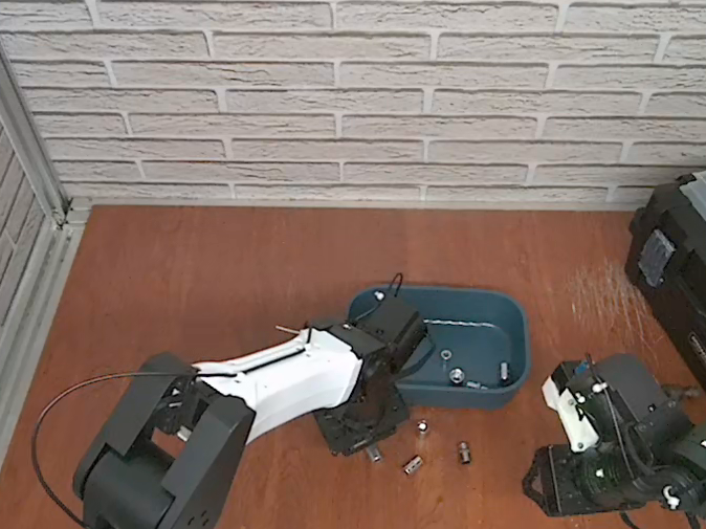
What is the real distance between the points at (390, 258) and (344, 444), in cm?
38.1
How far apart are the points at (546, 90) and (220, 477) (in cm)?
78.8
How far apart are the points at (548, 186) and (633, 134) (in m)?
0.154
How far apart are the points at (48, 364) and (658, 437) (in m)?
0.806
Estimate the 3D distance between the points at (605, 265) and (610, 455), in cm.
52.8
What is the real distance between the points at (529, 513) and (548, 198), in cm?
55.1
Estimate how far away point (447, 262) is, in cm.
117.4
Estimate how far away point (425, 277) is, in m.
1.149
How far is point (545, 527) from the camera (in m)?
0.904
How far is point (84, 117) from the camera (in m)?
1.139
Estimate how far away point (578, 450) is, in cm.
73.0
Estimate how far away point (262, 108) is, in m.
1.126
